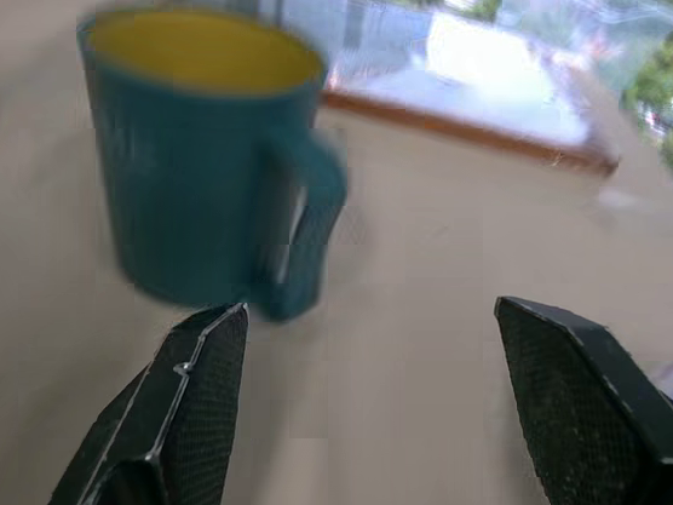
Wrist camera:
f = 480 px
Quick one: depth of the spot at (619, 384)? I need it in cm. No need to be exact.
About 7 centimetres.
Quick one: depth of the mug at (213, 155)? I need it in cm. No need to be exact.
About 14 centimetres.
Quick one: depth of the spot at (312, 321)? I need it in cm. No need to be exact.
About 18 centimetres.
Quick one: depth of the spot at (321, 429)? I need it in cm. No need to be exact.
About 15 centimetres.
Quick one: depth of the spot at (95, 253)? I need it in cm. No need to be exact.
About 18 centimetres.
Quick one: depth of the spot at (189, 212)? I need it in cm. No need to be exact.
About 15 centimetres.
